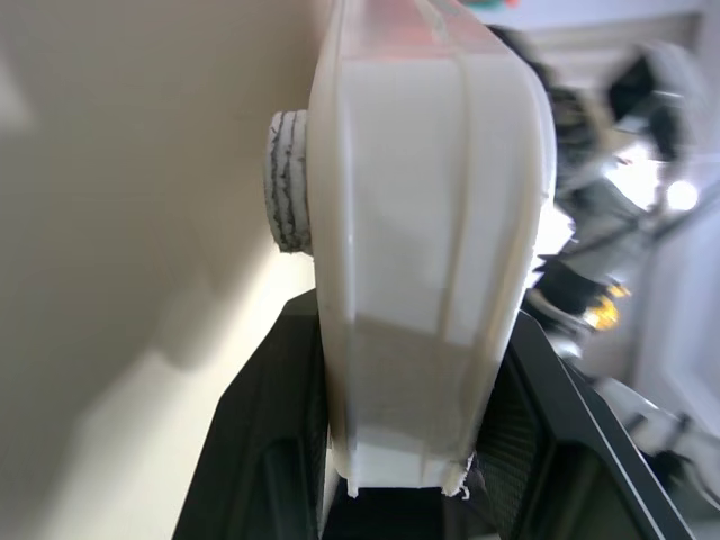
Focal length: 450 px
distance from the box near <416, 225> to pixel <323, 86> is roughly 0.9 inches
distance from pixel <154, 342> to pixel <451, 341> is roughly 2.5 inches
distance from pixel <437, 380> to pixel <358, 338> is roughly 0.5 inches
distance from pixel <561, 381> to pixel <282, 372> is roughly 1.6 inches
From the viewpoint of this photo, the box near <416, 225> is 2.3 inches away.
